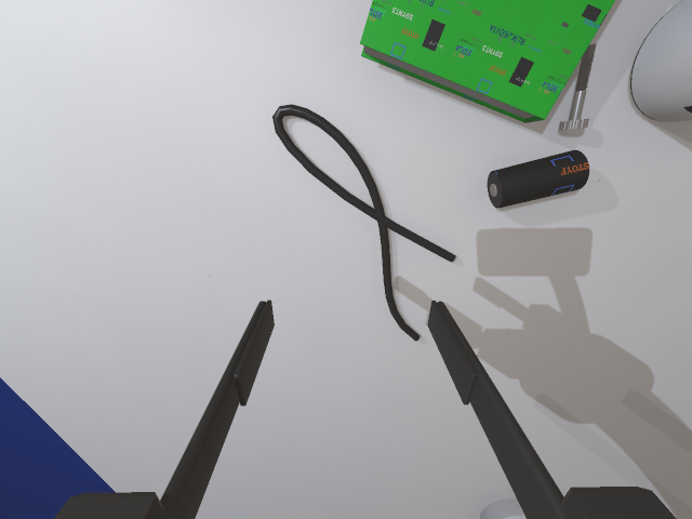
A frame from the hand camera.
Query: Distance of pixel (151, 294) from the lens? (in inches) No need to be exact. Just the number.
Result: 10
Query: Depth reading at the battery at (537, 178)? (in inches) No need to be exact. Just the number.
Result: 7
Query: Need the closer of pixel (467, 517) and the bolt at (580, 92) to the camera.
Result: bolt at (580, 92)
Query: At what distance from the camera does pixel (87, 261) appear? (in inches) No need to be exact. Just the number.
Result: 10
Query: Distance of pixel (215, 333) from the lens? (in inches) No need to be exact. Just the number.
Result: 11
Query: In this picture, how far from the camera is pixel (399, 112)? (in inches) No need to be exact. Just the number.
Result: 7
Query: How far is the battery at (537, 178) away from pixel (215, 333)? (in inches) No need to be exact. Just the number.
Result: 12
